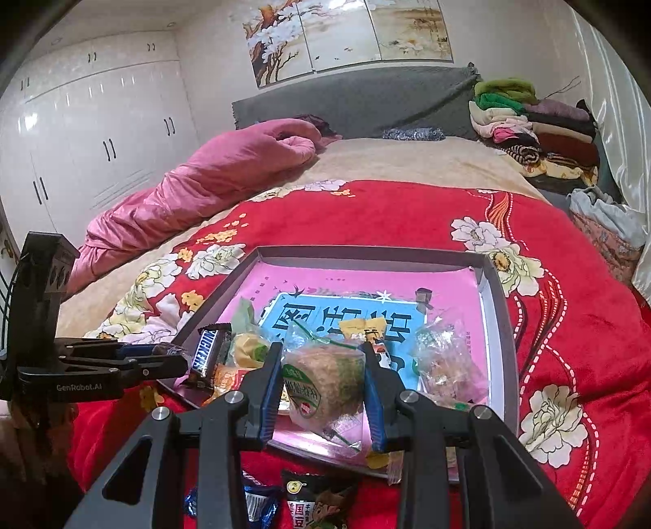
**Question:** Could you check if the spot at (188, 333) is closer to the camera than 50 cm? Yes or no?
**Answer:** Yes

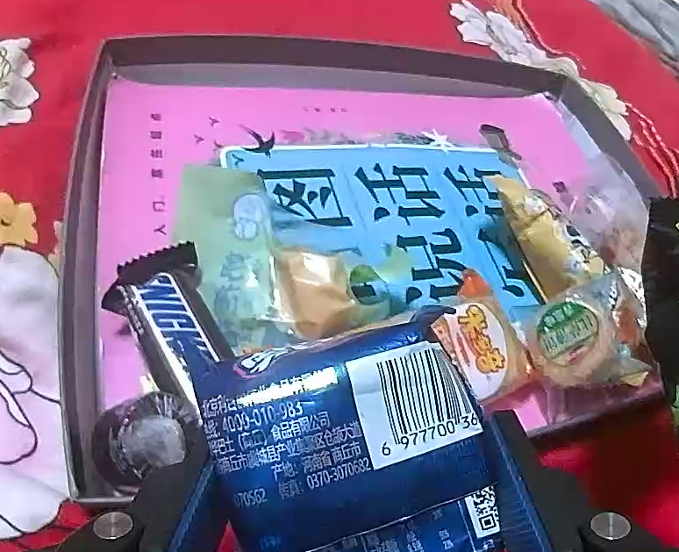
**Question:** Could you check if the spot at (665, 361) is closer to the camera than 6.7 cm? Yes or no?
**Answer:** No

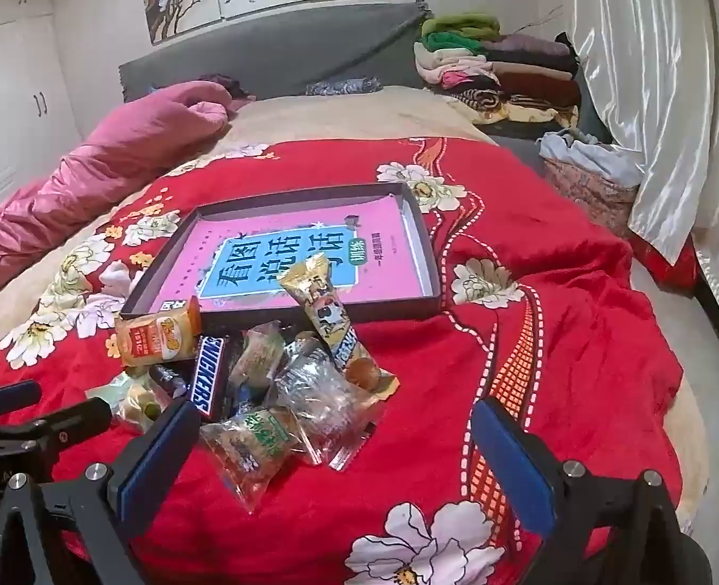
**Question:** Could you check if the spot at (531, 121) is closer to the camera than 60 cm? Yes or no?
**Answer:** No

